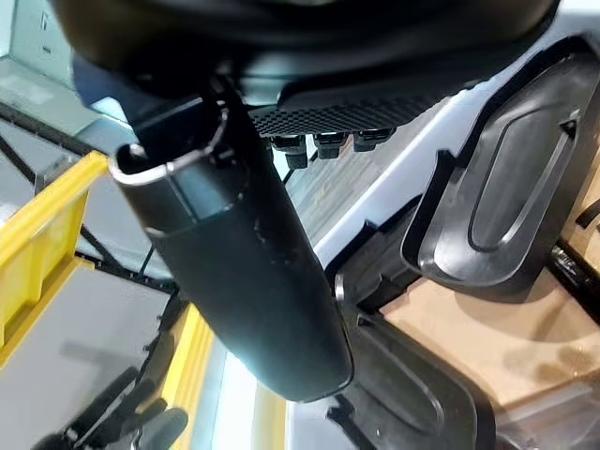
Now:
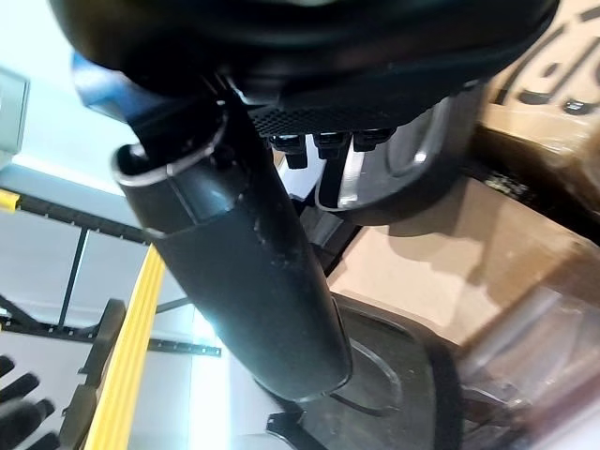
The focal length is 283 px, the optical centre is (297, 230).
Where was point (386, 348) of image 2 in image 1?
[439, 388]
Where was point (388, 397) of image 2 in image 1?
[433, 423]
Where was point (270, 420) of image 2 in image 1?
[329, 410]
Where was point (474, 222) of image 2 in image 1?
[540, 310]
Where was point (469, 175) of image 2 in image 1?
[546, 267]
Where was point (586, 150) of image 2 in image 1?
out of view
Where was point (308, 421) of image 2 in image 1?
[358, 417]
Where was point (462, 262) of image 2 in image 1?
[520, 339]
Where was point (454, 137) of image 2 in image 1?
[542, 242]
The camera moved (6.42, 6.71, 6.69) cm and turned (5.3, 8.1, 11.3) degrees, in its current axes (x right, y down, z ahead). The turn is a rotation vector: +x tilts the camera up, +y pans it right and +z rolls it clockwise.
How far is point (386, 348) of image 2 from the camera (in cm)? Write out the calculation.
In image 1: (439, 388)
Lens distortion: small
Without the rotation = (439, 388) rotated by (-5.3, -8.1, -11.3) degrees = (427, 385)
Parallax in x = 427 − 386 = 41 px
Pixels from centre = 427 − 297 = 130 px
Depth = (focal length × move right − pixels from centre × move ahead) / parallax = (283 × 6.42 − 130 × 6.69) / 41 = (1816.86 − 869.7) / 41 = 947.16 / 41 = 23.1 cm
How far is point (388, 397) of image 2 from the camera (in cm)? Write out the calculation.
In image 1: (433, 423)
Lens distortion: small
Without the rotation = (433, 423) rotated by (-5.3, -8.1, -11.3) degrees = (430, 422)
Parallax in x = 430 − 388 = 42 px
Pixels from centre = 430 − 297 = 133 px
Depth = (focal length × move right − pixels from centre × move ahead) / parallax = (283 × 6.42 − 133 × 6.69) / 42 = (1816.86 − 889.77) / 42 = 927.09 / 42 = 22.1 cm
